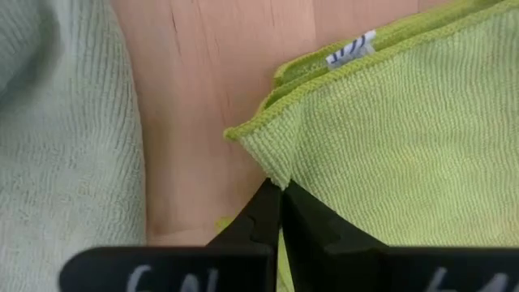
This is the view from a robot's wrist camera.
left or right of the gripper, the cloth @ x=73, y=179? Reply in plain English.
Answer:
The cloth @ x=73, y=179 lies to the gripper's left.
